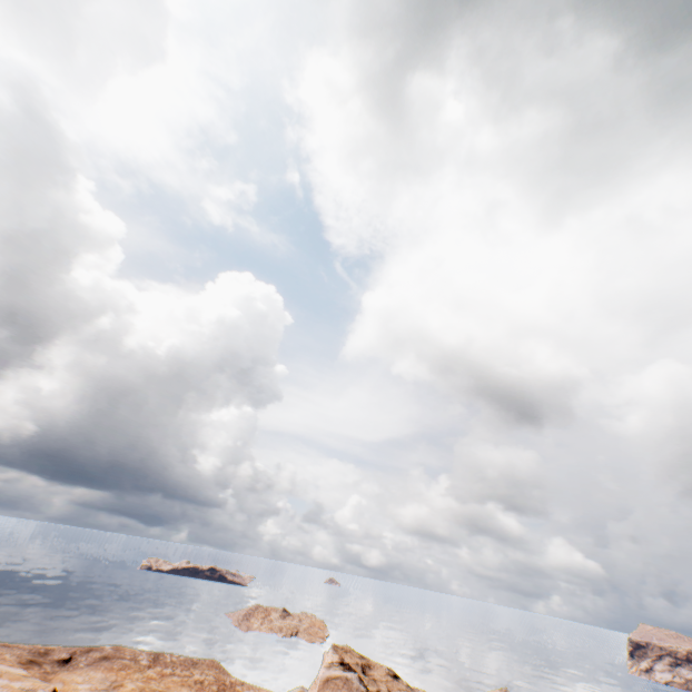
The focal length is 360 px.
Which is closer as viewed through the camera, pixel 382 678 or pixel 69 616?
pixel 382 678

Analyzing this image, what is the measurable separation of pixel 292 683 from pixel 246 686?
29743 mm

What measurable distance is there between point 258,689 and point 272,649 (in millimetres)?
47121

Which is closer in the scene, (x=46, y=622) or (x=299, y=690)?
(x=299, y=690)

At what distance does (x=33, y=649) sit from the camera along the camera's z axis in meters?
33.0

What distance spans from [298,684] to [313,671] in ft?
30.4

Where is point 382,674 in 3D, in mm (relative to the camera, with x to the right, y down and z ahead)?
(4874, 45144, 48723)

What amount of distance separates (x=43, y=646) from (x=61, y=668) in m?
3.63

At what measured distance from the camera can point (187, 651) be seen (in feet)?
218

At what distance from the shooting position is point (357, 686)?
1381 inches

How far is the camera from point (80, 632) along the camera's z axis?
65121mm

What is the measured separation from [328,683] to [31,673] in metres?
26.0

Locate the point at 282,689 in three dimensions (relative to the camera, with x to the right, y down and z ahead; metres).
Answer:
(-10.64, 56.60, 58.32)

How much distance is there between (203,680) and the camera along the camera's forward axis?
38062mm

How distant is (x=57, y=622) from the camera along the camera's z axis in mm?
67796

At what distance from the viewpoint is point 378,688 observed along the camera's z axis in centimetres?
3995

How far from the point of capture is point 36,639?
5842 cm

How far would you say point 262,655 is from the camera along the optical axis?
72250 millimetres

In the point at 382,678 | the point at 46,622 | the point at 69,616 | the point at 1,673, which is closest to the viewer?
the point at 1,673

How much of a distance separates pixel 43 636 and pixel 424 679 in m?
74.9

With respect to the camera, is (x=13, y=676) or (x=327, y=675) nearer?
(x=13, y=676)

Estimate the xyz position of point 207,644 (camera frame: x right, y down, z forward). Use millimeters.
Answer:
(-28456, 61153, 72258)

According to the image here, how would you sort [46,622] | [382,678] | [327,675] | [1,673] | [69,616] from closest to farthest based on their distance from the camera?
[1,673]
[327,675]
[382,678]
[46,622]
[69,616]
